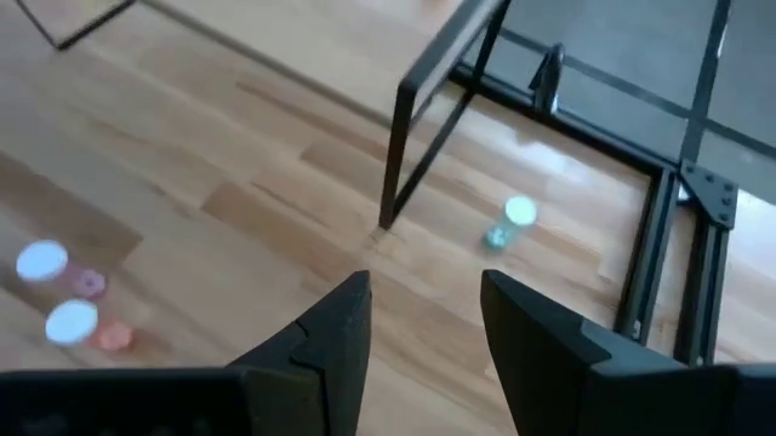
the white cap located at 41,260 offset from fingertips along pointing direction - 0.137 meters
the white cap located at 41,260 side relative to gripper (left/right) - left
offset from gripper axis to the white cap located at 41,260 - 0.248 meters to the left and 0.063 meters down
